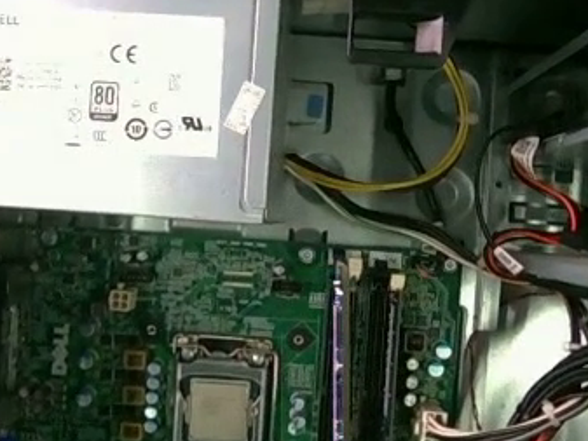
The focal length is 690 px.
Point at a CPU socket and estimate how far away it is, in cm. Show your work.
Pixel: (222, 398)
Endpoints: (176, 401), (270, 405)
Size in pixels = √((270 − 176)² + (405 − 401)²) = 94 px
Real size ≈ 4.7 cm
Depth = focal length × real size ÷ size in pixels = 690 × 4.7 ÷ 94 = 34.5 cm
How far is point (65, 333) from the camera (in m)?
0.353
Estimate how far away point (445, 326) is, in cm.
35.1
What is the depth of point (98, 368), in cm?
35.3
